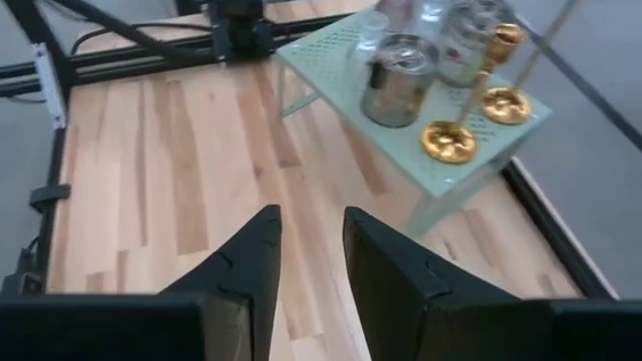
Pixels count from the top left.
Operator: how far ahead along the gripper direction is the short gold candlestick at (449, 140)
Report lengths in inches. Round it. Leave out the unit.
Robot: 13
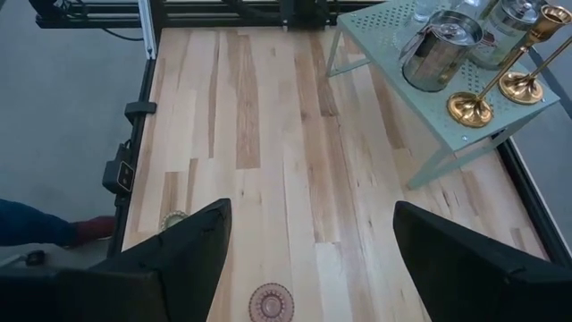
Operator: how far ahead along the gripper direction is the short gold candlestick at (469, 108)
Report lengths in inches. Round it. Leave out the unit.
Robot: 13
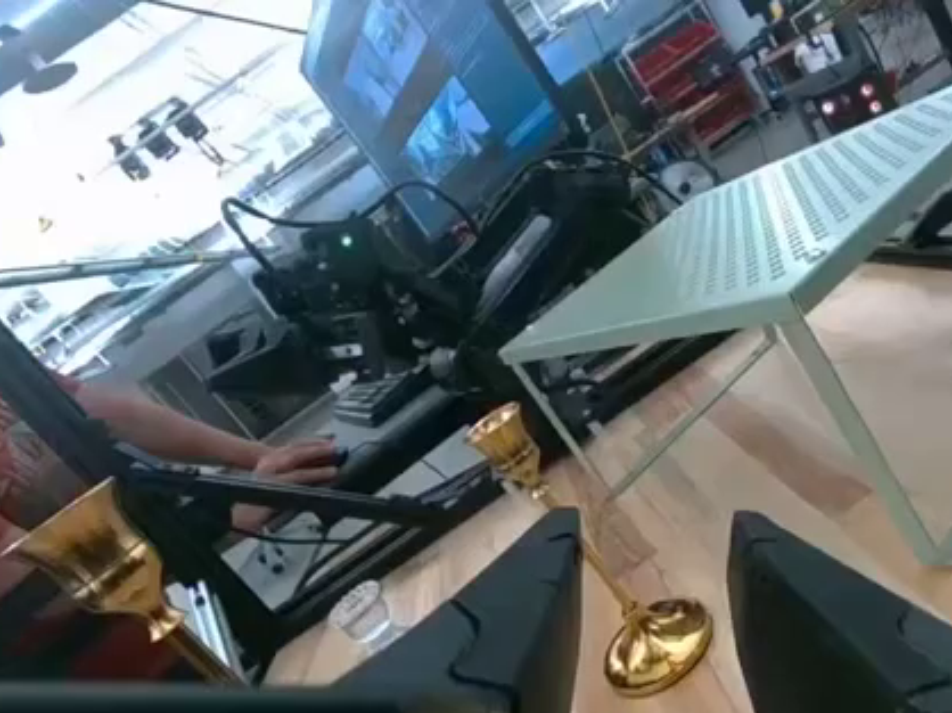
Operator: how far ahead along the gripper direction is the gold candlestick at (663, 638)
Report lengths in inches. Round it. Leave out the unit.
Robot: 9
